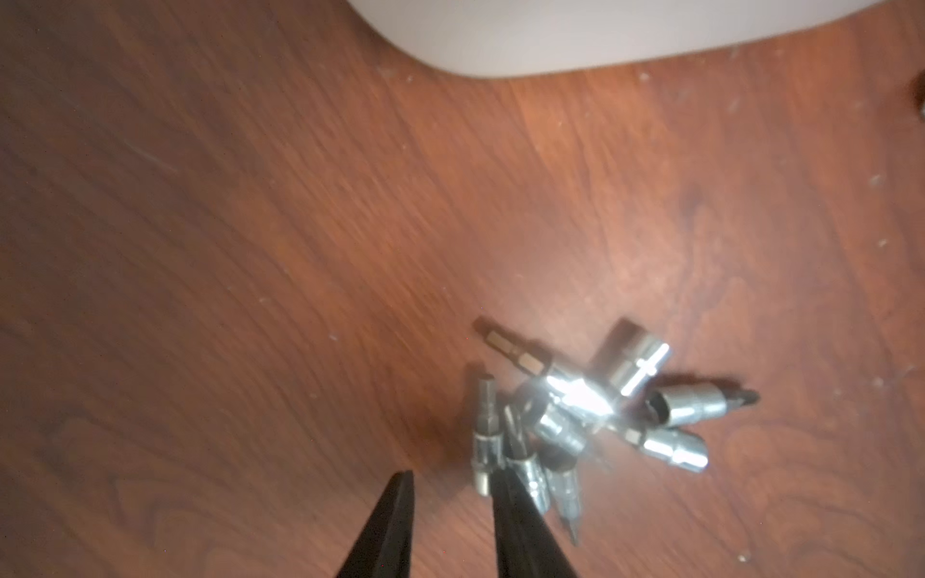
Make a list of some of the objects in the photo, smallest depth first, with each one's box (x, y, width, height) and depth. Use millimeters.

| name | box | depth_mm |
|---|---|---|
| white plastic object | [349, 0, 530, 77] | 77 |
| silver socket bit | [605, 328, 66, 84] | 95 |
| silver socket bit | [485, 329, 130, 100] | 96 |
| silver socket bit | [521, 391, 68, 65] | 97 |
| silver socket bit | [646, 382, 114, 46] | 97 |
| silver socket bit | [608, 422, 101, 51] | 99 |
| silver socket bit | [503, 404, 48, 110] | 100 |
| silver metal socket | [506, 453, 45, 61] | 100 |
| silver socket bit | [472, 374, 32, 123] | 101 |
| silver metal socket | [472, 433, 32, 64] | 101 |
| silver socket bit | [542, 450, 40, 96] | 102 |
| silver metal socket | [546, 468, 36, 52] | 104 |

